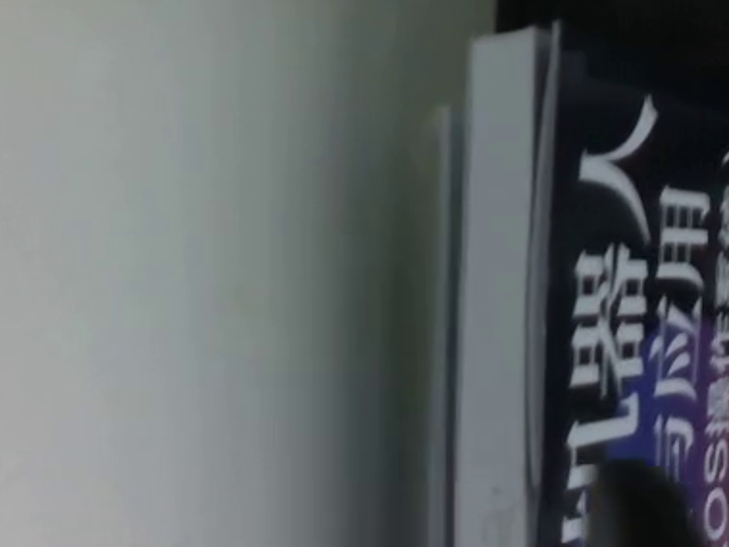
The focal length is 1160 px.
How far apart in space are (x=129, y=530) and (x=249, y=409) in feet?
0.13

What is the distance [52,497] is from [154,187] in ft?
0.22

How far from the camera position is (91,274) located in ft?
0.78

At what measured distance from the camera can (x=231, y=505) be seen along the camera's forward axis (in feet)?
0.85

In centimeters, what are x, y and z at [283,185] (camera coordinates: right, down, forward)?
(-1.9, -2.1, 27.5)

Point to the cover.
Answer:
(685, 272)

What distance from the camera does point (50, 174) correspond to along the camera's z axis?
0.23 metres

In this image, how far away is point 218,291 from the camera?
0.853 ft

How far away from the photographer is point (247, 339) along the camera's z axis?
26.5 centimetres

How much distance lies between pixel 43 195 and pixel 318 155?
77 mm

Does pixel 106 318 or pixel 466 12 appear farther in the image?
pixel 466 12

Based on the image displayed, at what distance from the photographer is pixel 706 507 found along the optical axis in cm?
29.0

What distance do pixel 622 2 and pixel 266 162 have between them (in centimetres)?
10.5

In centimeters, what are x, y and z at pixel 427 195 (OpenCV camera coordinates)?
(1.7, -2.1, 31.3)

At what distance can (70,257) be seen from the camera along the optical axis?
0.767 ft

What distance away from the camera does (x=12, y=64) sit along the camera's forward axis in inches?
8.82
